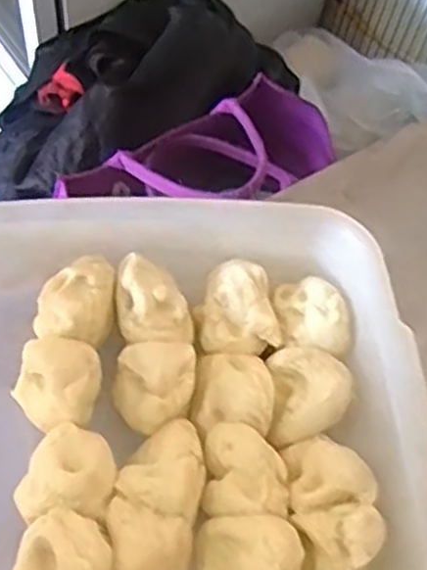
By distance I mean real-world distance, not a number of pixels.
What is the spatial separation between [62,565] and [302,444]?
0.169 metres

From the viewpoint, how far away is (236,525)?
1.482 ft

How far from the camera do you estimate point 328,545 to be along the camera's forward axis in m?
0.448

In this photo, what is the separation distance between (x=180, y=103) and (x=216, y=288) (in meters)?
0.504

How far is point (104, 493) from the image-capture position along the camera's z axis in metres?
0.458

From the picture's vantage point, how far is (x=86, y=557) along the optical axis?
41.6 cm

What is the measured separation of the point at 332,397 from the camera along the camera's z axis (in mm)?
499

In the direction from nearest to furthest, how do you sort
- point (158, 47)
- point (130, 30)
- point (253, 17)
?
point (158, 47) → point (130, 30) → point (253, 17)

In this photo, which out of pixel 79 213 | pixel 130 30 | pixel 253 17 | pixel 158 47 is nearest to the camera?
pixel 79 213

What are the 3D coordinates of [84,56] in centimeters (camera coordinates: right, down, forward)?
(-17.0, -29.9, 101.1)

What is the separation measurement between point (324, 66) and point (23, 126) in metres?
0.442

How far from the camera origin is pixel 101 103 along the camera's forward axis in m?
0.935

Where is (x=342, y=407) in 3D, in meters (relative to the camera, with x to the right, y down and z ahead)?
(0.082, 0.080, 0.503)

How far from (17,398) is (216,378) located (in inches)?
5.35

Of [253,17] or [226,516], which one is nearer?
[226,516]

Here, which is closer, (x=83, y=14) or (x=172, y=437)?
(x=172, y=437)

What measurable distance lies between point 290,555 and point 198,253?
0.216 meters

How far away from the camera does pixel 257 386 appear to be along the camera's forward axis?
1.621 feet

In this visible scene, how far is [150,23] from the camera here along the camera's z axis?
108.7 centimetres

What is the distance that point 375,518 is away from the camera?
17.57 inches

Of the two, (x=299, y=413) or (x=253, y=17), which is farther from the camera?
(x=253, y=17)

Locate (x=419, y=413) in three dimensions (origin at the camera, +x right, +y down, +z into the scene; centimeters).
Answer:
(11.8, 7.5, 45.5)

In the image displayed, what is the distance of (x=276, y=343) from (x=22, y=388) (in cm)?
17.5
